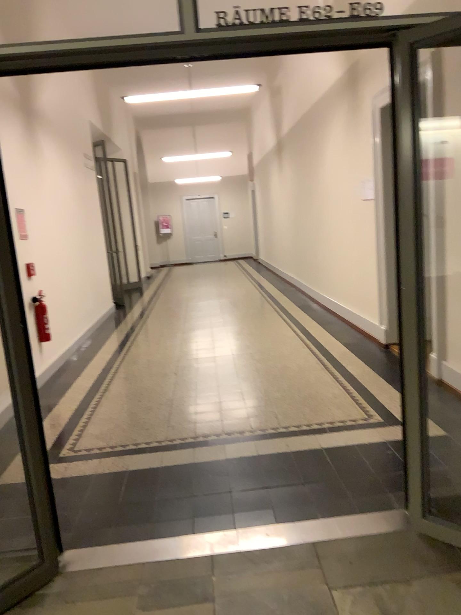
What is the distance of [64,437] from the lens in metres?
3.62

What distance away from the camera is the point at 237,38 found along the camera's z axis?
201cm

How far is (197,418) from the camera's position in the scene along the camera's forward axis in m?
3.84

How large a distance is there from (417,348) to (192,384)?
108 inches

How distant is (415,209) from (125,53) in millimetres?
1313

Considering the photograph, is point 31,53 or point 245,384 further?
point 245,384

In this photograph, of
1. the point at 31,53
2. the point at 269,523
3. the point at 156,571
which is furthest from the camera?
the point at 269,523

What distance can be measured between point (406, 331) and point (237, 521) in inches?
48.1

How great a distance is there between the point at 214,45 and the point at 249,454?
2.29 metres

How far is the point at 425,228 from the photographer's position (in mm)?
3939

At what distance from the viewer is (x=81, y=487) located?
296 cm

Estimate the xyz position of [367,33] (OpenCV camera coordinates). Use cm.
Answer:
(55, -107, 205)

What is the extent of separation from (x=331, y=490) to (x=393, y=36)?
2.16 metres

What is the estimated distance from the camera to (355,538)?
7.54 feet

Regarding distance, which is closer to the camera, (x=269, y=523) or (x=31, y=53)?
(x=31, y=53)

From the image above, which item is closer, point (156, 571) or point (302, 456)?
point (156, 571)

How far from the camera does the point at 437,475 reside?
2436 millimetres

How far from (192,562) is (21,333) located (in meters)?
1.22

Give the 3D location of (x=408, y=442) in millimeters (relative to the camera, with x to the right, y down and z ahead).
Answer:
(780, 616, 2230)

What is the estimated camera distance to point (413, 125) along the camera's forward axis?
6.61 feet

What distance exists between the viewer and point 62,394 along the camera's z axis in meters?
4.56

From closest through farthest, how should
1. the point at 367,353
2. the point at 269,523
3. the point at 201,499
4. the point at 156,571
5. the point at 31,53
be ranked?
the point at 31,53 < the point at 156,571 < the point at 269,523 < the point at 201,499 < the point at 367,353

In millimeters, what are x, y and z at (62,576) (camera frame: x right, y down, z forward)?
(-720, 1188, 2201)
